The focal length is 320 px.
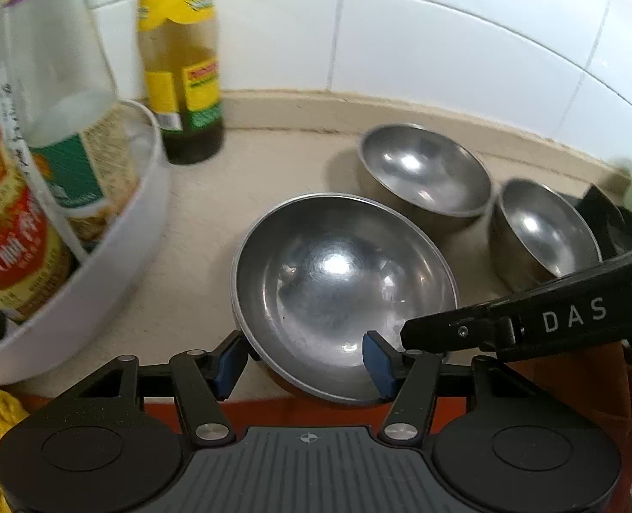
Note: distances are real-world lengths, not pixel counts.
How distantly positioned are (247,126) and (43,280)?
25.4 cm

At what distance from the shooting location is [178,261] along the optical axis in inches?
8.16

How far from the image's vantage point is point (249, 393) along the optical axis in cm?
15.8

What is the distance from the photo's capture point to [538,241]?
0.732ft

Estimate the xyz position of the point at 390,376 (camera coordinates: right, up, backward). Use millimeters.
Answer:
(25, -39, -98)

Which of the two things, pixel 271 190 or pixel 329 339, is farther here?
pixel 271 190

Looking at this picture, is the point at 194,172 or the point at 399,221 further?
the point at 194,172

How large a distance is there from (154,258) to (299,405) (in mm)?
140

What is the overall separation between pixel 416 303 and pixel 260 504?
0.143m

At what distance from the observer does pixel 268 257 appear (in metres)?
0.161

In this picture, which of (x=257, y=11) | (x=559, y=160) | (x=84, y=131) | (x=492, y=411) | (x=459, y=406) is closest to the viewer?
(x=492, y=411)

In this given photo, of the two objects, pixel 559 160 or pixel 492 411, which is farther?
pixel 559 160

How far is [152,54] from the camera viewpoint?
0.179m

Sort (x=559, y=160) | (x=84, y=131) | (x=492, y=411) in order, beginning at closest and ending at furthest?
(x=492, y=411) → (x=84, y=131) → (x=559, y=160)

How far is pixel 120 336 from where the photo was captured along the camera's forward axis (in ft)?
0.556

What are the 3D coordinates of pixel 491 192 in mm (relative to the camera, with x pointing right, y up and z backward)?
(128, 47, -205)

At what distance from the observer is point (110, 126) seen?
0.418 feet

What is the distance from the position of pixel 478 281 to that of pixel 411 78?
21.8cm

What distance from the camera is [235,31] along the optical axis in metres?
0.240

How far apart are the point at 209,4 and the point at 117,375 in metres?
0.245

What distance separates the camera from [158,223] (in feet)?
0.651

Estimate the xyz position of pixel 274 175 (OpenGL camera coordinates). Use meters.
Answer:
(-0.036, 0.070, -0.270)

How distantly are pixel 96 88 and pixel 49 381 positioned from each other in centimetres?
17.5
